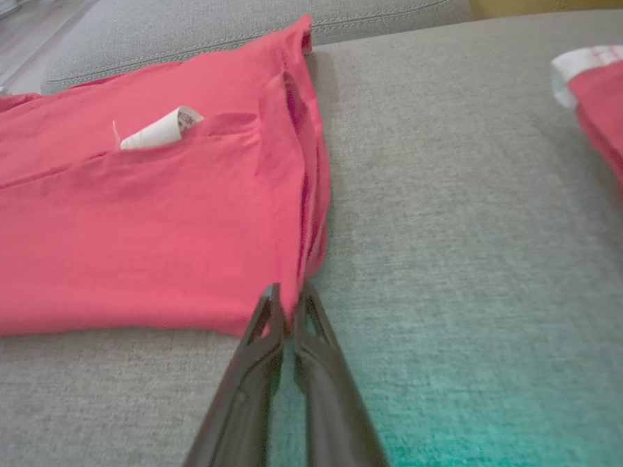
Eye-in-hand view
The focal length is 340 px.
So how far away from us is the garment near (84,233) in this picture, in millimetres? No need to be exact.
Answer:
around 127 millimeters
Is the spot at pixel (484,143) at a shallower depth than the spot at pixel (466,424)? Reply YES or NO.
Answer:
NO
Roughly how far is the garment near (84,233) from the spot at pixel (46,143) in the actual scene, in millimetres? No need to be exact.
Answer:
around 91 millimeters
